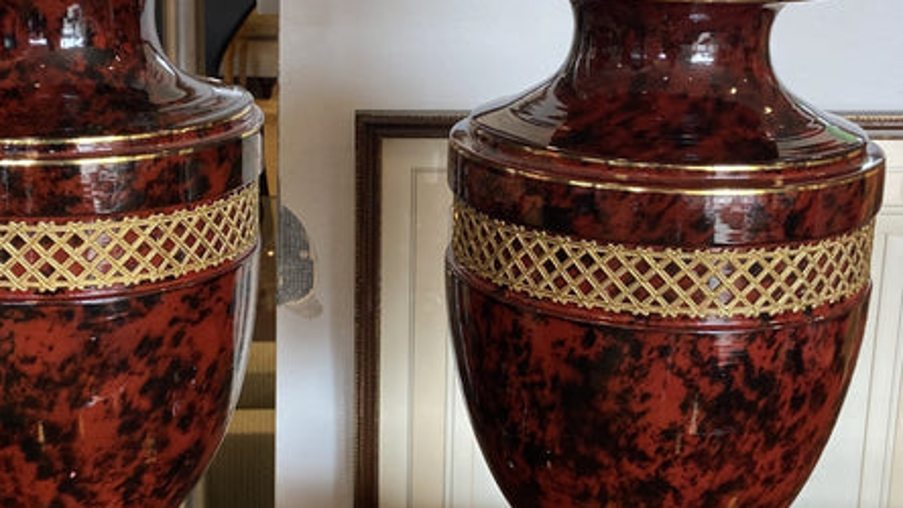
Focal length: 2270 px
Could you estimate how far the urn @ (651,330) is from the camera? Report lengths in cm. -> 103.9 cm
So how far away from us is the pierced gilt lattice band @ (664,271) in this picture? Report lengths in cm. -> 103.0 cm
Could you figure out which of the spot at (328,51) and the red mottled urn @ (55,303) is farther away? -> The spot at (328,51)
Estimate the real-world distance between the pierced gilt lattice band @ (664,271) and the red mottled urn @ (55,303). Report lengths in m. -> 0.277 m
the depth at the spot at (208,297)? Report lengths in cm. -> 108.4 cm
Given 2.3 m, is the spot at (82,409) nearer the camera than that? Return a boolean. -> True
